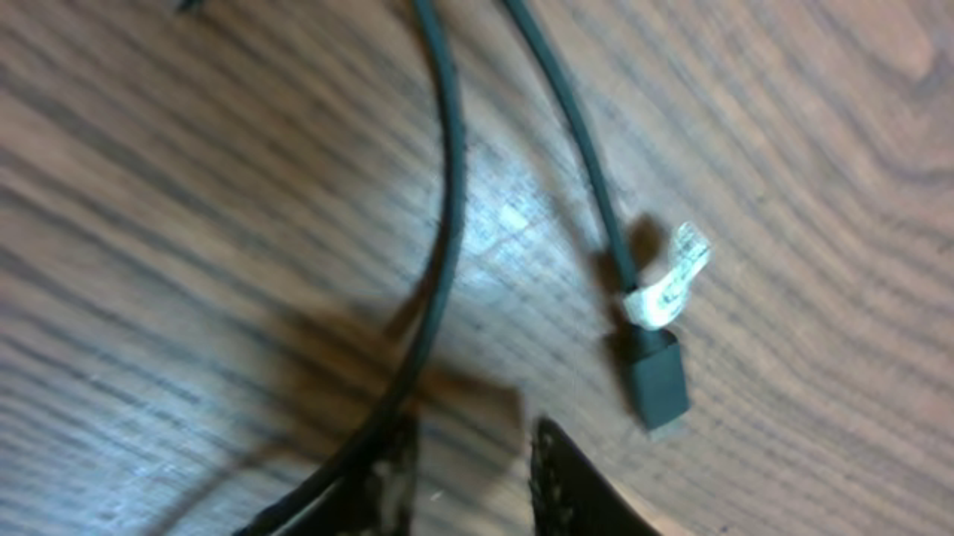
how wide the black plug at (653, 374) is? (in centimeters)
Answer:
1.3 cm.
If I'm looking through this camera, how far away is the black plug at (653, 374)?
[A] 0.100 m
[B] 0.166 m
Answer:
[A] 0.100 m
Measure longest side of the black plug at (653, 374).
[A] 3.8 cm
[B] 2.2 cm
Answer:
[B] 2.2 cm
